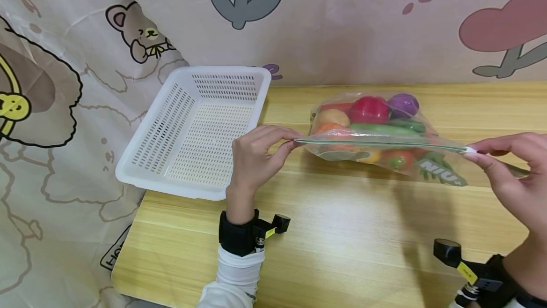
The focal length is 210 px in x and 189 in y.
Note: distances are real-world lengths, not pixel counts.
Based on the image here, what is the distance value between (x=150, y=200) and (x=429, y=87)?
0.721 m

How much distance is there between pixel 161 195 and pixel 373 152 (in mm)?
474

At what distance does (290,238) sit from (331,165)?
190 mm

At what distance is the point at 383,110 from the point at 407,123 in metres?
0.065

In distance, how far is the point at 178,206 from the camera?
0.479 meters

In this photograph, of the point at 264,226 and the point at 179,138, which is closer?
the point at 264,226

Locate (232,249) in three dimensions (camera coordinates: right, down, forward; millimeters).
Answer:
(-61, 155, 308)

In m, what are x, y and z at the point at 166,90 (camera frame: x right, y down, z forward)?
(-0.265, -0.173, 0.518)

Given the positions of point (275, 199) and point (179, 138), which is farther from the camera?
point (179, 138)

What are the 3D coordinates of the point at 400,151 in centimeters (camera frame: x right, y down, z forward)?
(20.9, -0.4, 36.6)

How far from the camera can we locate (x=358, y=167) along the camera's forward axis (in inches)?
18.31

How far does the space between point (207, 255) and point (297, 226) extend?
0.191 metres

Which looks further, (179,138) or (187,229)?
(179,138)

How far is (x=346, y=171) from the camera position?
465 mm

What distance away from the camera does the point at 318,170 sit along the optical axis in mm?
476

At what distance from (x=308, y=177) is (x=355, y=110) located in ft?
0.587

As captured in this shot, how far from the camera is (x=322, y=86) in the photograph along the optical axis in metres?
0.597

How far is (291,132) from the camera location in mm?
282

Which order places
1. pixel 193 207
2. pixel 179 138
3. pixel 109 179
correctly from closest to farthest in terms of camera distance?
pixel 109 179 → pixel 193 207 → pixel 179 138

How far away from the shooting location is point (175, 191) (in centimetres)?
38.5

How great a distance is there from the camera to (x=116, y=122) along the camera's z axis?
43.1 cm

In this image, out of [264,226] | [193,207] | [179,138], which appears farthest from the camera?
[179,138]

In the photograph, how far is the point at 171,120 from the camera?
53.5 centimetres
